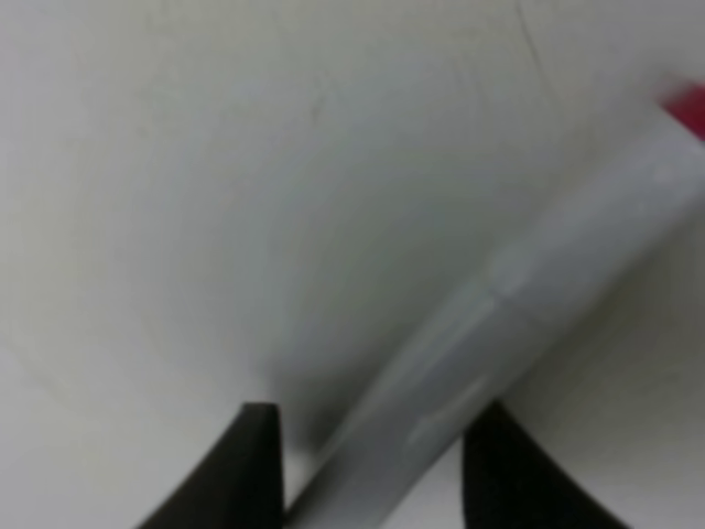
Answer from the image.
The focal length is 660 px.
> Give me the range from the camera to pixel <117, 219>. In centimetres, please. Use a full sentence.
The camera depth at pixel <117, 219> is 12.2 cm.
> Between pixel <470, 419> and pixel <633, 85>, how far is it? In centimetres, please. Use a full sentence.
The direct distance between pixel <633, 85> and pixel <470, 419> works out to 5.8 cm.
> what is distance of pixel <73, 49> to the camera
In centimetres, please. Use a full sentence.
Seen from the camera, pixel <73, 49> lies at a depth of 11.1 cm.
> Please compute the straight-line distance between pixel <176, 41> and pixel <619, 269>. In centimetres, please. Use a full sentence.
In the real scene, pixel <176, 41> and pixel <619, 269> are separated by 7.8 cm, point to point.
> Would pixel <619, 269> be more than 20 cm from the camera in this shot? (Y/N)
N
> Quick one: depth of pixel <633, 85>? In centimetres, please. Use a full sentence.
The camera depth at pixel <633, 85> is 10.0 cm.
